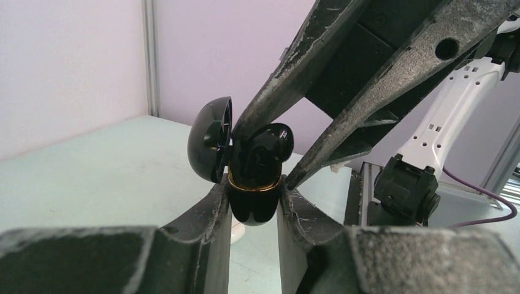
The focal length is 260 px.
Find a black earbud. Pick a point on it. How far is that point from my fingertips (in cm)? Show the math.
Where the fingertips would meet: pixel (257, 179), depth ≈ 14.9 cm
Black earbud: pixel (253, 158), depth ≈ 10.4 cm
Ahead = object depth - fingertip depth = 10.4 - 14.9 = -4.5 cm
Right of the fingertips ≈ -0.1 cm
Down from the fingertips ≈ -1.3 cm
Total distance = √(ahead² + right² + down²) = √((-4.5)² + (-0.1)² + (-1.3)²) = 4.7 cm
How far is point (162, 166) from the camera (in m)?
0.618
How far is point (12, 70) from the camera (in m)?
0.542
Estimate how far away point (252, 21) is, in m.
0.728
